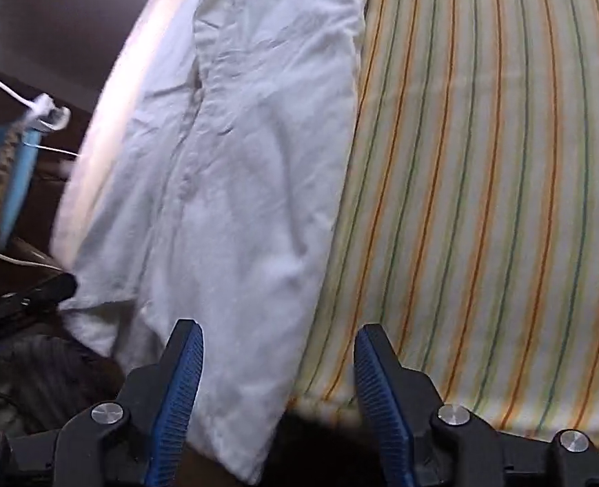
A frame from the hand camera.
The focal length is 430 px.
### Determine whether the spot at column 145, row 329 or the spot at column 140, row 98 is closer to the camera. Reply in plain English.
Of the spot at column 140, row 98 and the spot at column 145, row 329, the one nearer the lens is the spot at column 145, row 329.

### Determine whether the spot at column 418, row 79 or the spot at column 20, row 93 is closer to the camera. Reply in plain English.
Of the spot at column 20, row 93 and the spot at column 418, row 79, the one nearer the lens is the spot at column 418, row 79.

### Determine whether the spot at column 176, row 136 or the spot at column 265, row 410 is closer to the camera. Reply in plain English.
Of the spot at column 265, row 410 and the spot at column 176, row 136, the one nearer the lens is the spot at column 265, row 410.

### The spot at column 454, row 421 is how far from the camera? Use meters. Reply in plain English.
Along the camera's viewing axis, the spot at column 454, row 421 is 0.073 meters out.

